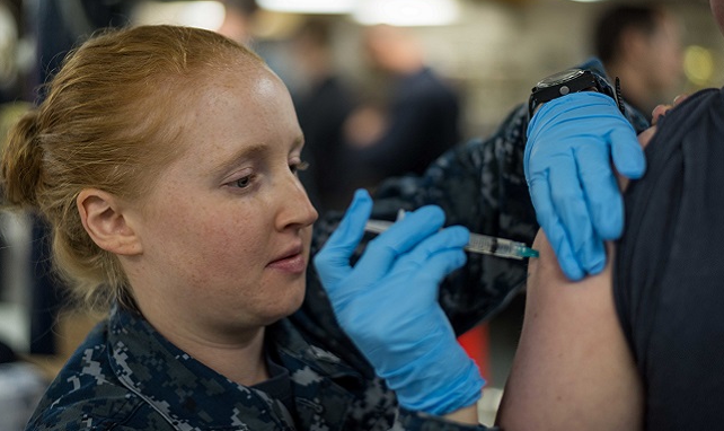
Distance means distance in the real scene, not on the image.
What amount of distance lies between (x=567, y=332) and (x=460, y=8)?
9.56m

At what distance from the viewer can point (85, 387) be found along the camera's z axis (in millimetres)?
1293

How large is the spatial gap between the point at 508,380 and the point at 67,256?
0.78 metres

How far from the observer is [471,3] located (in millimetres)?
10210

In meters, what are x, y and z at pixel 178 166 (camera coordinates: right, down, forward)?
(-0.27, -0.07, 1.31)

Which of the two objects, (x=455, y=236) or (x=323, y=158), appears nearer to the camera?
(x=455, y=236)

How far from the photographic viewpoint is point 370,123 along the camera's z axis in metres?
5.93

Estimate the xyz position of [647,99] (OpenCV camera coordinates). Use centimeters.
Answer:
(124, -50, 387)

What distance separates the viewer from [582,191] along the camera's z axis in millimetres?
1074

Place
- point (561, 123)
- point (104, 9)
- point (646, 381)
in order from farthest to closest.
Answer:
1. point (104, 9)
2. point (561, 123)
3. point (646, 381)

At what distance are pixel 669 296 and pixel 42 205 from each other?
3.27 feet

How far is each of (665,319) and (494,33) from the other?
31.9ft

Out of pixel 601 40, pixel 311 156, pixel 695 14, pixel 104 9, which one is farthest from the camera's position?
pixel 695 14

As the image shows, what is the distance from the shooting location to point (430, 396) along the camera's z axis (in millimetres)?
1180

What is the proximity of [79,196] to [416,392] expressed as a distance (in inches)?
23.1

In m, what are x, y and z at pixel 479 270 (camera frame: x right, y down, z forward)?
(0.21, 0.10, 1.61)

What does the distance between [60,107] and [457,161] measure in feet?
2.43

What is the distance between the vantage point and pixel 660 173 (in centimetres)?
100

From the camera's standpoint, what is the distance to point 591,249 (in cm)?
102

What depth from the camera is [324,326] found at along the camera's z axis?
5.14 ft

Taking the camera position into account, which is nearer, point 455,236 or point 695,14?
point 455,236

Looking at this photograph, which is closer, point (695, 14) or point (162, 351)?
point (162, 351)

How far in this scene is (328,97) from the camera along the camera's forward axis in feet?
17.6
